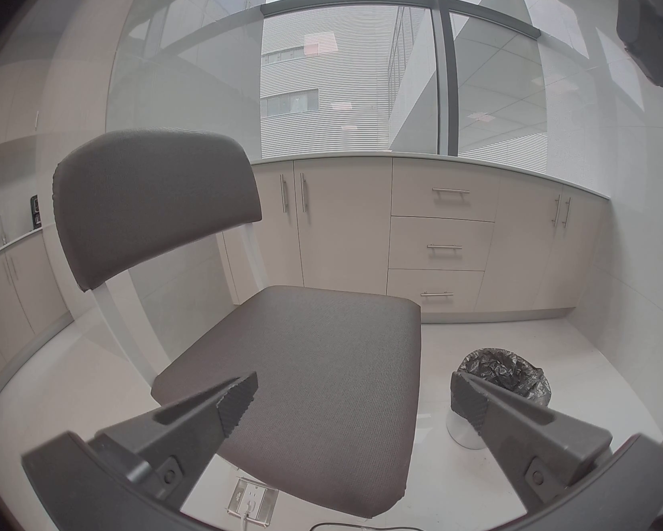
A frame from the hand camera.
is the camera less than 50 cm away from the point at (x=288, y=373)
Return a boolean. True
What's the camera's distance to the point at (x=187, y=285), in centimetres? Number only. 75
In terms of distance to the camera, which is greater: the point at (x=514, y=171) or the point at (x=287, y=399)? point at (x=514, y=171)
